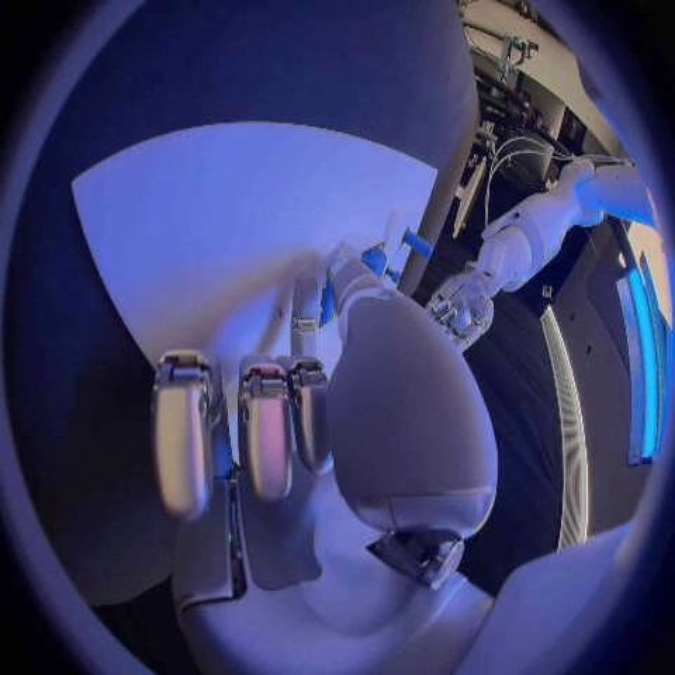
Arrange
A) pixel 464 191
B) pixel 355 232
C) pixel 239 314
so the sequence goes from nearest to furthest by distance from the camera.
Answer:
pixel 239 314 → pixel 355 232 → pixel 464 191

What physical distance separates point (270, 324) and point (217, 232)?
0.242 ft

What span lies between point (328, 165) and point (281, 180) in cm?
3.6

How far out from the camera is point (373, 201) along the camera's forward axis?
16.3cm

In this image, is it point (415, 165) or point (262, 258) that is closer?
point (262, 258)

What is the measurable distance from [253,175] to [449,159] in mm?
430

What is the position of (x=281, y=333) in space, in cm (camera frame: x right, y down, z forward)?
(-4.4, -0.2, 15.9)

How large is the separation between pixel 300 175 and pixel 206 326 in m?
0.09

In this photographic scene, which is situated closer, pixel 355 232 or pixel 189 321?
pixel 189 321

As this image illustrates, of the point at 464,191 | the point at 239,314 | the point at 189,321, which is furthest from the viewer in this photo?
the point at 464,191

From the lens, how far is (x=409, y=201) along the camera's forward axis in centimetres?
23.0

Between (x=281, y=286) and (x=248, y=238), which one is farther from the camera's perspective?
(x=281, y=286)

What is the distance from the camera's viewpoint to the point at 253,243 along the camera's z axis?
0.312ft

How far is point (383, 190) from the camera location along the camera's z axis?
165 mm

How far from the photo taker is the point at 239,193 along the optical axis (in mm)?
73

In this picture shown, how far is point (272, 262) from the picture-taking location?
113 millimetres

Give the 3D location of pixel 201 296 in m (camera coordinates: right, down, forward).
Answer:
(-0.069, -0.017, 0.084)

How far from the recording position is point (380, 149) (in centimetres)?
12.9

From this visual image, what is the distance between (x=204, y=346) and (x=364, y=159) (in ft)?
0.52

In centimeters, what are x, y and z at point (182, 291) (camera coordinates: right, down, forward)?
(-7.3, -1.7, 7.3)

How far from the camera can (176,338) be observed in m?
0.08

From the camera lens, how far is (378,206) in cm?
17.4
